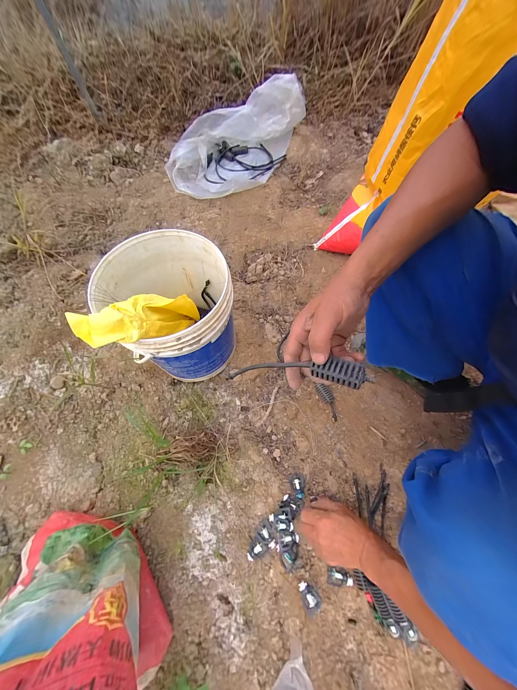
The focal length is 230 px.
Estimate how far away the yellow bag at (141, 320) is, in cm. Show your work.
Endpoints: (72, 332), (197, 307)
Real span: about 23.3 cm
Apparent span = sqrt((197 - 72)^2 + (332 - 307)^2) = 127 px
Depth = focal length * real span / apparent span = 230 * 23.3 / 127 = 42.2 cm
